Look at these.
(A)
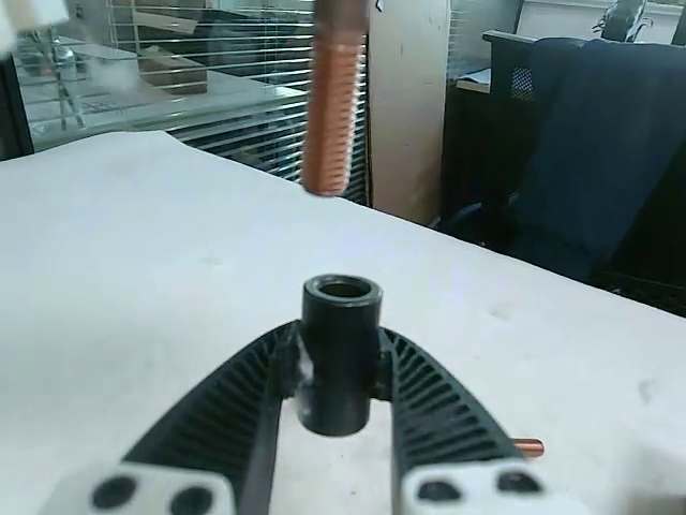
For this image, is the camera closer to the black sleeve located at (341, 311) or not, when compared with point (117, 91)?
Yes
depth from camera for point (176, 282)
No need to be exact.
About 389 mm.
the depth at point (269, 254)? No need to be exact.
About 437 mm.
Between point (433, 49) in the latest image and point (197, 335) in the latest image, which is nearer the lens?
Should be point (197, 335) in the latest image.
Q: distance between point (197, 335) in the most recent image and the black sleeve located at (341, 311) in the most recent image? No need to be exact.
Around 250 mm.
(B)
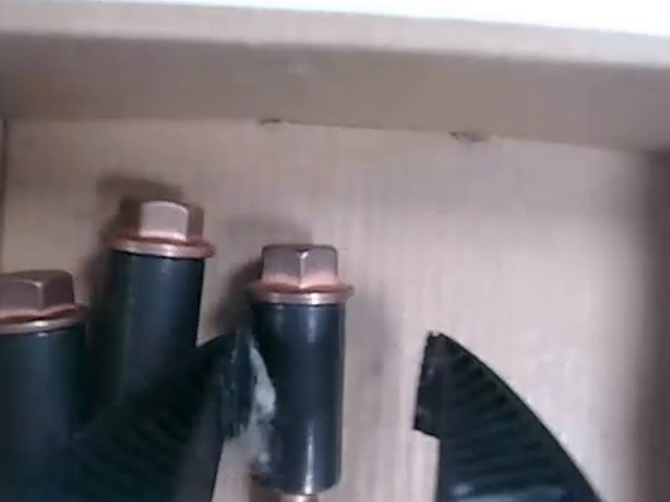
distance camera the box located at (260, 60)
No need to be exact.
It's about 96 mm away.
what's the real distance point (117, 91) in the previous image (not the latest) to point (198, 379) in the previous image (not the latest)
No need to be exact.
The distance is about 648 mm.
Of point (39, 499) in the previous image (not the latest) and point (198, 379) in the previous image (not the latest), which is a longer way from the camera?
Point (198, 379) in the previous image (not the latest) is more distant.
